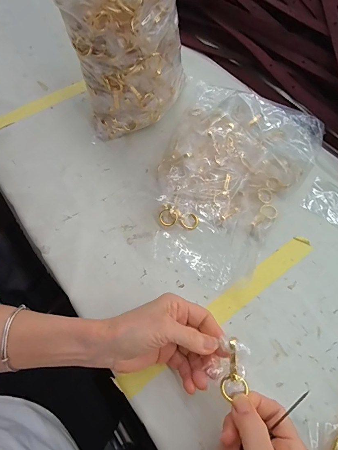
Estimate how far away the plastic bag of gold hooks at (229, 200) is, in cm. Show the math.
Edges: (272, 102), (177, 268)
Real size ≈ 24.0 cm
Size in the image = √((272 - 177)² + (268 - 102)²) = 191 px
Focal length ≈ 310 px
Distance from the camera = focal length · real size / size in the image = 310 · 24.0 / 191 = 39.0 cm
